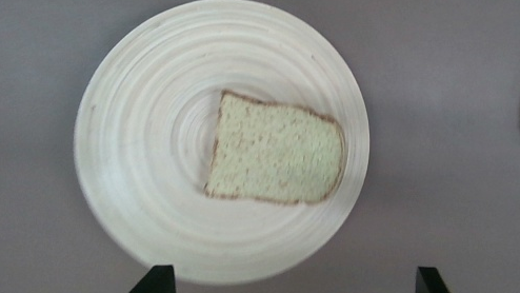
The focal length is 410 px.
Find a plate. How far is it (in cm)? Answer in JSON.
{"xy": [151, 100], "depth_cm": 43.2}
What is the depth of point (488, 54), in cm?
52.9
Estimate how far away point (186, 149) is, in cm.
45.3
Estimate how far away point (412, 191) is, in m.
0.531
